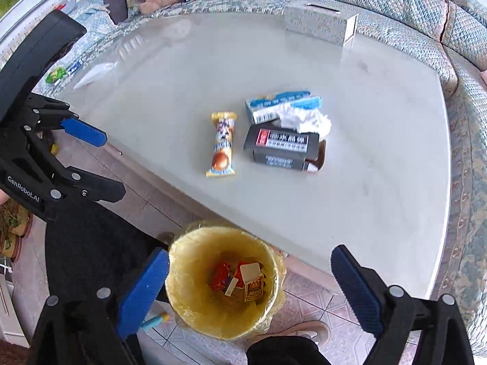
The camera's distance to the black cardboard box at (271,145) comes out to 275mm.
The maximum extent of the black cardboard box at (271,145) is roughly 107mm.
In camera coordinates, the patterned tissue box at (317,19) has a depth of 402mm.
The distance of the black cardboard box at (271,145) from the patterned tissue box at (317,19) is about 437mm.
